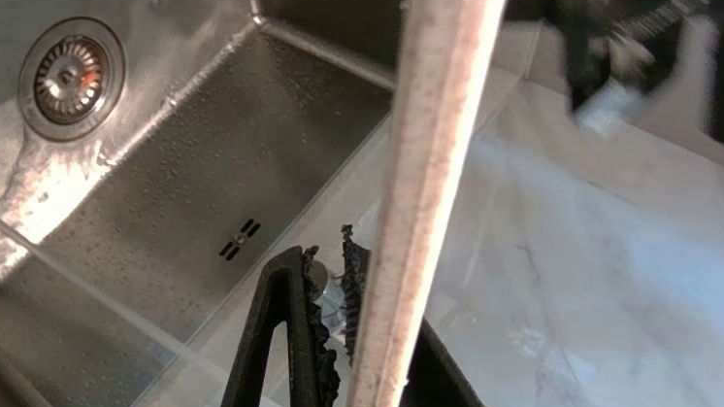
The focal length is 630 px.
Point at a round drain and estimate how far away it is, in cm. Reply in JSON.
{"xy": [72, 66], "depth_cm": 55.8}
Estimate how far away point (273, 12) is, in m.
0.699
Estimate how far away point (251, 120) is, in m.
0.665
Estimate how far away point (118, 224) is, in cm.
62.5
